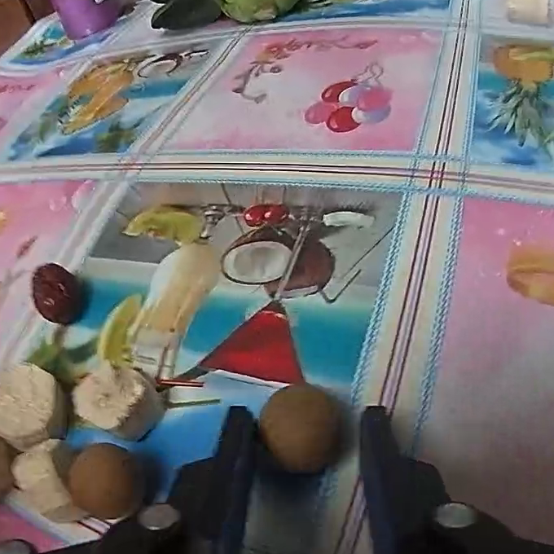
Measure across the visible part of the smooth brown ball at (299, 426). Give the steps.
Physical span ≈ 2.2 cm
Opposite edges: (299, 384), (299, 472)
Span in pixels = 472 - 384 = 88 px
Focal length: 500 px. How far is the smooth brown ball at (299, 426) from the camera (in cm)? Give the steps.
Distance = focal length × physical span / span in pixels = 500 × 2.2 / 88 = 12.5 cm
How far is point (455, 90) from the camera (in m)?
0.216
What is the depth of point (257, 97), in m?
0.246
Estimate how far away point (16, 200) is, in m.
0.241
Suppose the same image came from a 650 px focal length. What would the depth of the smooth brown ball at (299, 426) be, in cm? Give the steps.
Distance = focal length × physical span / span in pixels = 650 × 2.2 / 88 = 16.3 cm
